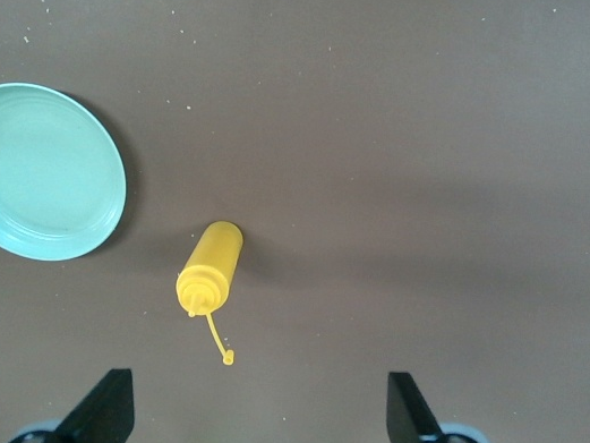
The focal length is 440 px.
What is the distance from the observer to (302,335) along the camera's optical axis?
573 millimetres

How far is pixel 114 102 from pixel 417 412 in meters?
0.47

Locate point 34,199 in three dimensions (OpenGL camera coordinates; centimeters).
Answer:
(-30.6, 2.5, -51.1)

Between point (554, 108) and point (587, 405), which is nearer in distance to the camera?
point (554, 108)

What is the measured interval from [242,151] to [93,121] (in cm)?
16.2

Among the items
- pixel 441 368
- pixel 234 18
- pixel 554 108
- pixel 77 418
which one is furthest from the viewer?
pixel 441 368

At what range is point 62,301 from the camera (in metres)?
0.56

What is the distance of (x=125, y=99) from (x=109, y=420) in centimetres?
41.9

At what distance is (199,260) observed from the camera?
1.322 feet

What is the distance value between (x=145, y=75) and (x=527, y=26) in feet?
1.33

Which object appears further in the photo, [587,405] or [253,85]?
[587,405]

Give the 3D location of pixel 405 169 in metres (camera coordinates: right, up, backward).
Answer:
(0.126, 0.059, -0.500)

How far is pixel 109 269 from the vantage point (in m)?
0.54

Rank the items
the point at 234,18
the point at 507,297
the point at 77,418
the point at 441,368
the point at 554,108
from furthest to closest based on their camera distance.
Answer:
the point at 441,368 > the point at 507,297 > the point at 554,108 > the point at 234,18 > the point at 77,418

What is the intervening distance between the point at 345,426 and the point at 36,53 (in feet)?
2.00

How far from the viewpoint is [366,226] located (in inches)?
20.54

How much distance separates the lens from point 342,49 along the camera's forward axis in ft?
1.51

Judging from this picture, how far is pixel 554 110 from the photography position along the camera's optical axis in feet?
1.58

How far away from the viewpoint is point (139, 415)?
61.8 centimetres

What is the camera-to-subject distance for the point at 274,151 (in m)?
0.49

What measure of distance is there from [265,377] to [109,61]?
17.14 inches

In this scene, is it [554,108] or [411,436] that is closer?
[411,436]

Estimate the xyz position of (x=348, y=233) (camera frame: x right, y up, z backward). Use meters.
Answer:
(0.063, -0.015, -0.525)
